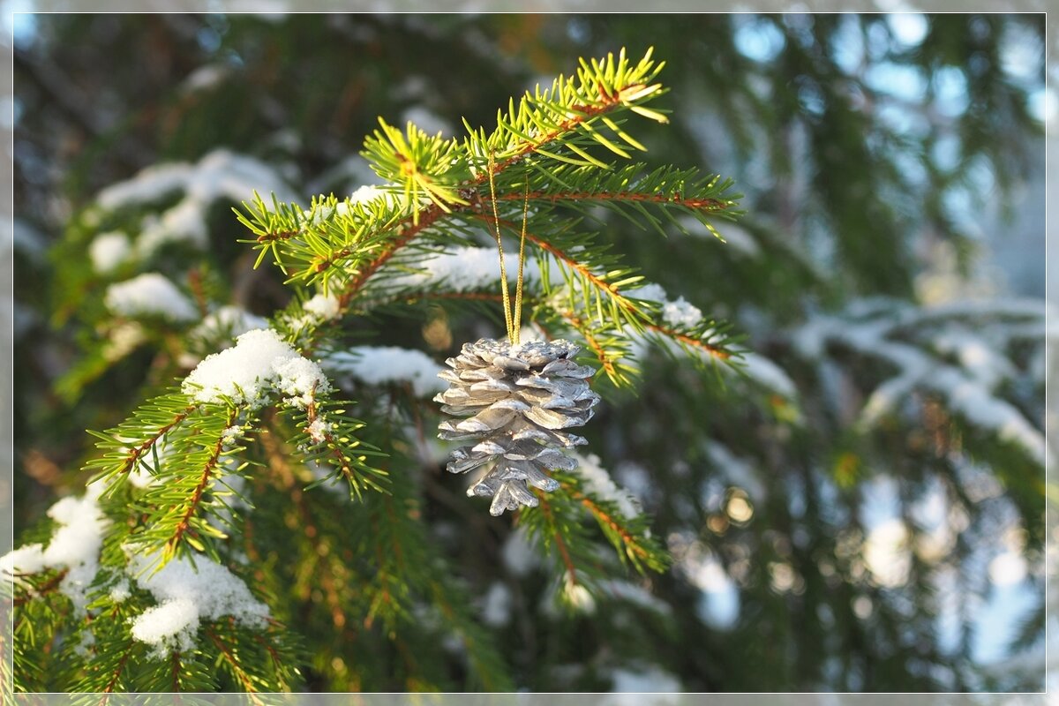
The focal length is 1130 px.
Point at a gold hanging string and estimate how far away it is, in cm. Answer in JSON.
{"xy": [502, 269], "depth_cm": 37.3}
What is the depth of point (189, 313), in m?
0.547
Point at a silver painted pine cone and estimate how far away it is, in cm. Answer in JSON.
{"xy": [514, 415], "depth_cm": 37.9}
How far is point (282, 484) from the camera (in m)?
0.478
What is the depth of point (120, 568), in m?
0.411
